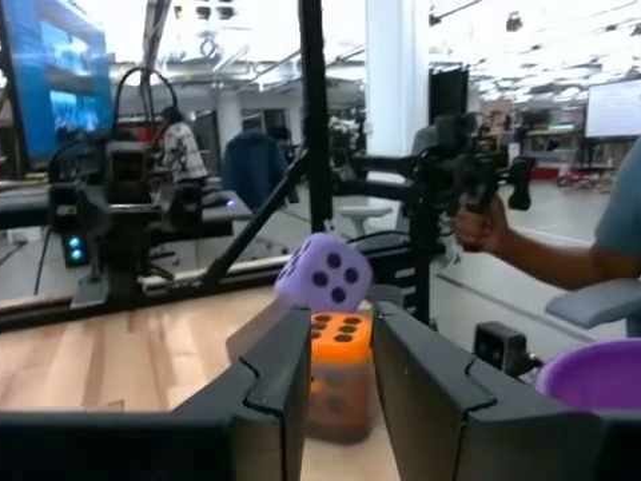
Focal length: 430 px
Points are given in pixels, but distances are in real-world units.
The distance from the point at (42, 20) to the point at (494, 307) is 2.67 metres.
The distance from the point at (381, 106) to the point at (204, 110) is 2.13 metres.
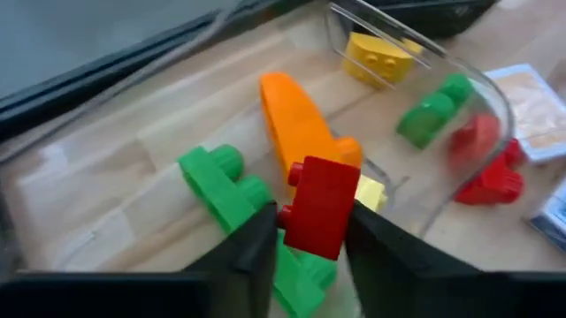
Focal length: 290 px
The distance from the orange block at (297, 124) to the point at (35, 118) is 0.22 metres.
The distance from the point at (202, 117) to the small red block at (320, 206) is 0.19 metres.
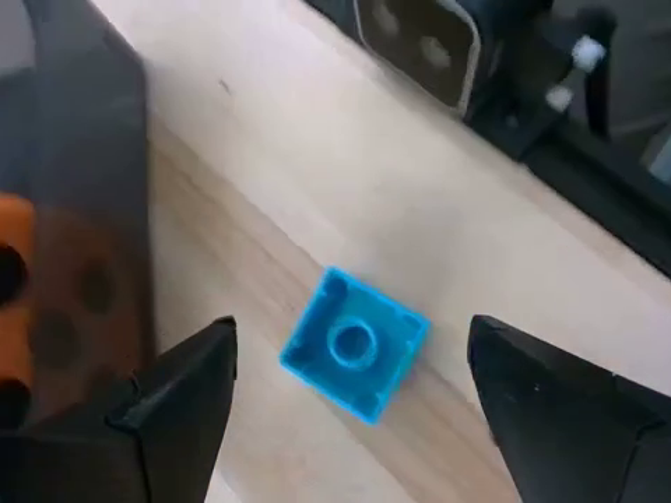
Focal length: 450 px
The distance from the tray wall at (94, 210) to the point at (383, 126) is 0.10 metres.
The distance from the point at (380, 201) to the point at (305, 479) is 0.09 metres.
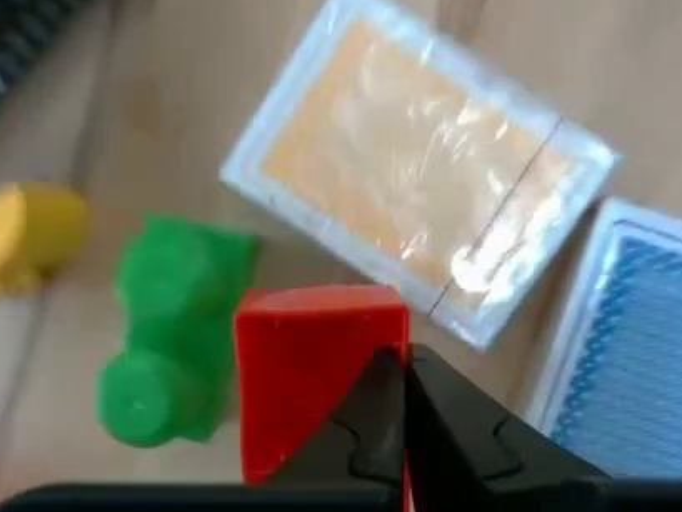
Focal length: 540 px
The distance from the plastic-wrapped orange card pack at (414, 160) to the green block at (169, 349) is 0.08 metres.
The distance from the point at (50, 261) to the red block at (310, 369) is 0.11 metres.
